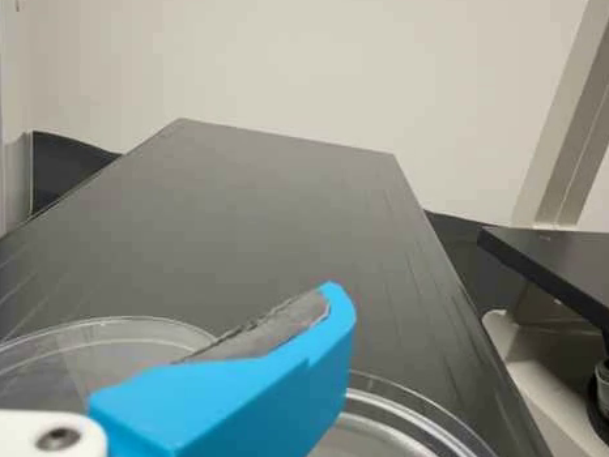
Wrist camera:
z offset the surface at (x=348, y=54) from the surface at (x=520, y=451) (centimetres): 79
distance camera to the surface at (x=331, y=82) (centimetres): 101
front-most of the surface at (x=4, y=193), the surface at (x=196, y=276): surface at (x=196, y=276)
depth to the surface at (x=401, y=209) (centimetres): 46
